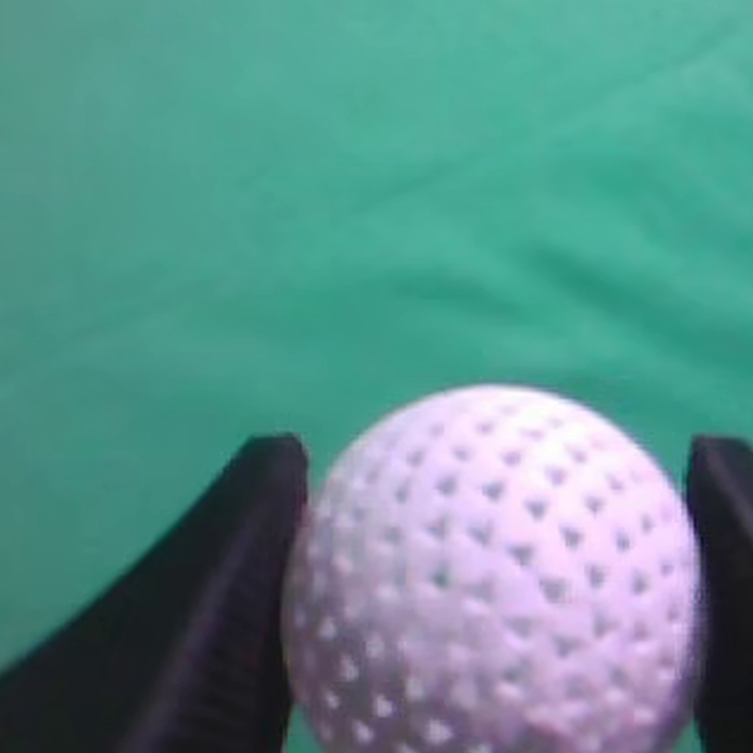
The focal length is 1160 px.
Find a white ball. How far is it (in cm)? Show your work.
Location: (495, 606)
Opposite edges: (283, 609), (701, 609)
Size in pixels = 701 - 283 = 418 px
True size ~ 3.5 cm
Distance from the camera = focal length * true size / size in pixels = 1160 * 3.5 / 418 = 9.7 cm
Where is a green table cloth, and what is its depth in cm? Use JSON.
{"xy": [226, 65], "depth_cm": 34.0}
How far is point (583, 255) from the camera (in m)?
0.342
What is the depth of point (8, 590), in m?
0.292
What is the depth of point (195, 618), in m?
0.082
